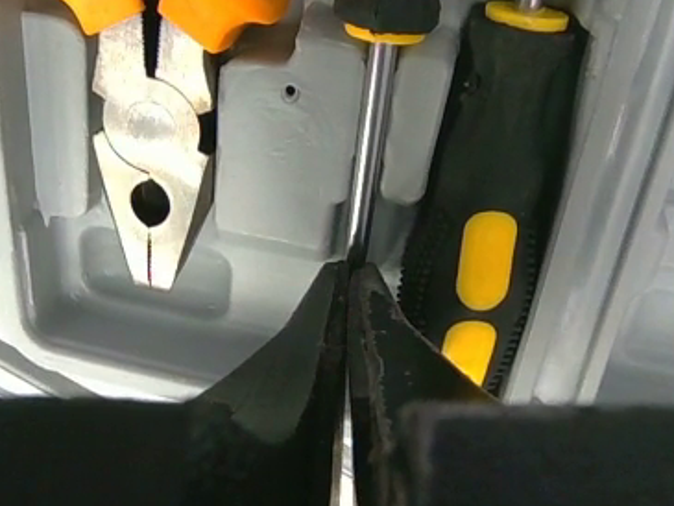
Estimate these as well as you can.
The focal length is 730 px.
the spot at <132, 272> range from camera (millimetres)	155
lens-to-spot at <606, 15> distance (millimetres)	111
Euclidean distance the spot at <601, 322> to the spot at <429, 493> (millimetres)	114
